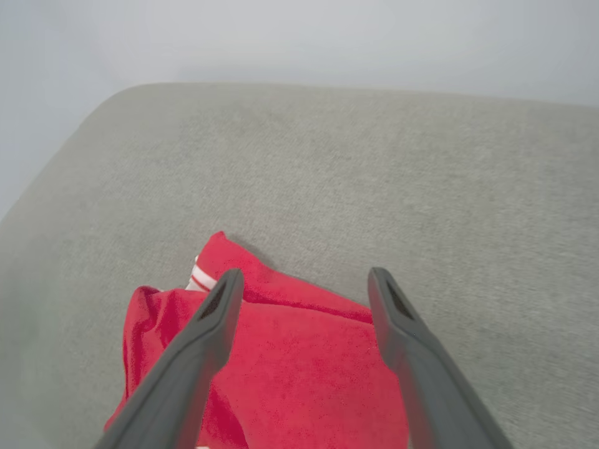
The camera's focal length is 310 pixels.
Question: Determine whether point <413, 366> or point <457, 72> is closer to the camera.
Answer: I'd say point <413, 366>.

Question: Check: point <511, 57> nearer than 20cm to camera? Reply YES or NO.
Answer: NO

Question: Distance, point <303, 70> to point <19, 229>? Round it.
Answer: Around 53cm.

Question: Compare the depth of point <55, 235> and point <550, 273>; which is closer to the camera?
Answer: I'd say point <550, 273>.

Question: Need depth of point <19, 229> from the camera. Round it.
Answer: It's roughly 45cm from the lens.

